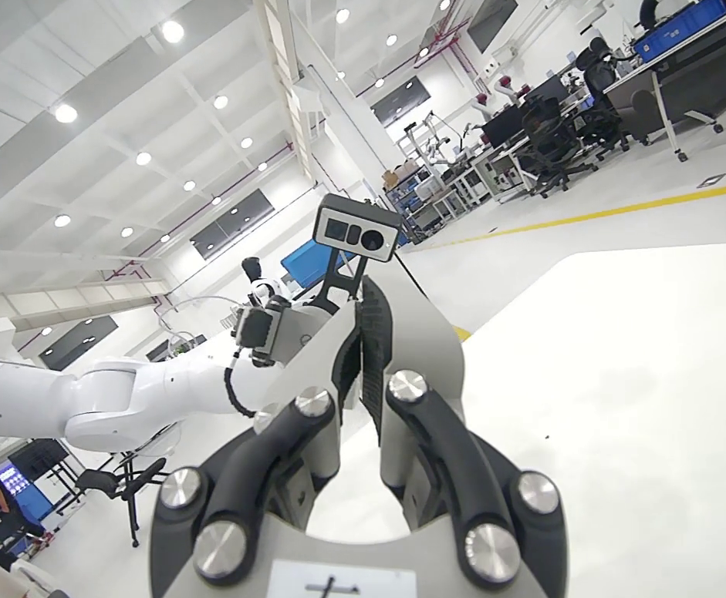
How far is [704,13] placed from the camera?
1.924 meters

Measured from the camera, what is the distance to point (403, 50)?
639.9cm

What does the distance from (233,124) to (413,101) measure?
3239mm

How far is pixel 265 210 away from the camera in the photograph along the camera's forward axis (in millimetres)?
6285

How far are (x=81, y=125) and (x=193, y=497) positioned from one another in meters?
4.787

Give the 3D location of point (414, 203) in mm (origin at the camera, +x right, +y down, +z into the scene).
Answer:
(874, -1545, 6106)

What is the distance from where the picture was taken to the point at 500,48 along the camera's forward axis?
613.9 cm

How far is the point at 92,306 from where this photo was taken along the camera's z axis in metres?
5.448

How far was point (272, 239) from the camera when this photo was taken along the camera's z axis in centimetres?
620.4

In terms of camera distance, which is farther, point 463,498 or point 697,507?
point 697,507

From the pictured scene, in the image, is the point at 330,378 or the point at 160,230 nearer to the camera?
the point at 330,378

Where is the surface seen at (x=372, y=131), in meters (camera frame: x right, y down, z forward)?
(0.165, -2.470, 5.474)

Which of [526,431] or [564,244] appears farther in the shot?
[564,244]

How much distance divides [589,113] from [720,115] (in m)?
1.314

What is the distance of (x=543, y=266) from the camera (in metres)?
2.680

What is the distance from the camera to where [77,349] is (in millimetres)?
5411

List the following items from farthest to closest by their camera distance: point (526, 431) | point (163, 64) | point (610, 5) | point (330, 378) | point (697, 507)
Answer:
1. point (163, 64)
2. point (610, 5)
3. point (526, 431)
4. point (697, 507)
5. point (330, 378)

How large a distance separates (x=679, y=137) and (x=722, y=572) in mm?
3992

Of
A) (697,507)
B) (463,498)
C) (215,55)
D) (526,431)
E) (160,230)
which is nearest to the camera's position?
(463,498)

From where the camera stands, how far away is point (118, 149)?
414.1cm

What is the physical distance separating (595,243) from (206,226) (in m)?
5.619

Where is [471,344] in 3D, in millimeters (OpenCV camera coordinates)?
(175, 74, 598)

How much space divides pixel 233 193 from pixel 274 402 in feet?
22.206
